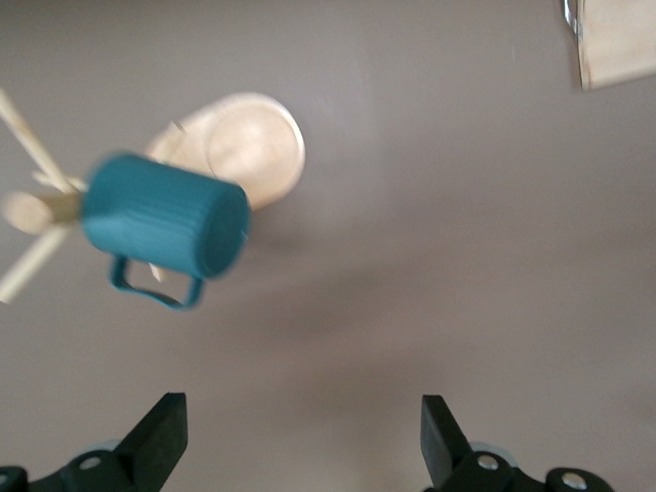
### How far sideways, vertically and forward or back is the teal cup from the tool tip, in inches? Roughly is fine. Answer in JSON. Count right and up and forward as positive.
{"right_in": -4, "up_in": 3, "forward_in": 4}

